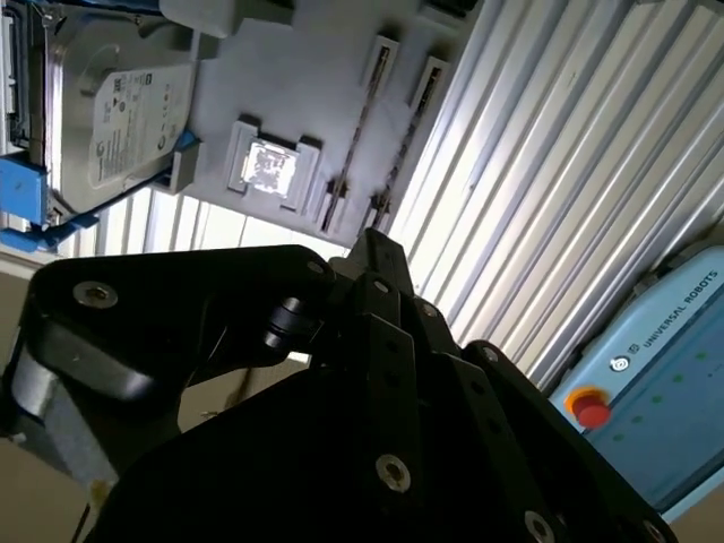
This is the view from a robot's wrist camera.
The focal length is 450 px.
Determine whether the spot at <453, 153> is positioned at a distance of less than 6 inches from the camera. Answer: Nope.
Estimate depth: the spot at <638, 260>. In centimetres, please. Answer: Approximately 38.0 centimetres.
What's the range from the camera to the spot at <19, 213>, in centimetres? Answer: Approximately 20.3 centimetres.
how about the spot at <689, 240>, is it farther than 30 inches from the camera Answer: Nope.
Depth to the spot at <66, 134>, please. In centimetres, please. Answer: Approximately 19.8 centimetres.
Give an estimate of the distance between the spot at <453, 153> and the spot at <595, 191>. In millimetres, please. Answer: Approximately 120 millimetres.
